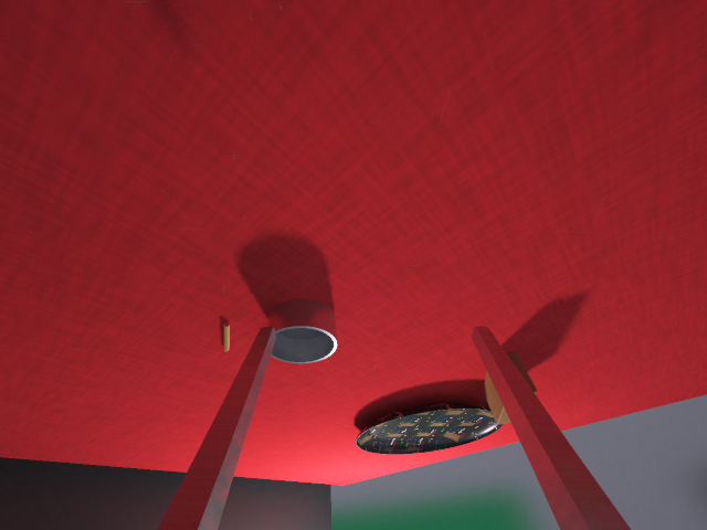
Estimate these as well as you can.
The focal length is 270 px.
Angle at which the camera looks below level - 46 deg
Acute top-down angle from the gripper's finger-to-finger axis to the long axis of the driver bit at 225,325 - 72 deg
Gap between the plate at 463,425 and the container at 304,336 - 18.1 centimetres
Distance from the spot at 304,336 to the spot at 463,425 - 35.3 centimetres
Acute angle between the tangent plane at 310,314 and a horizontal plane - 89 deg
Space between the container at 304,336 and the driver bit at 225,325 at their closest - 2.8 centimetres
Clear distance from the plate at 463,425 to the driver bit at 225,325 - 21.7 centimetres
